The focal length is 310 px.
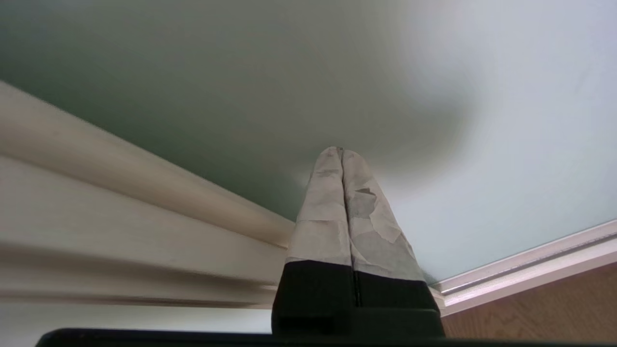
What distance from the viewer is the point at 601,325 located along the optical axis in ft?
1.688
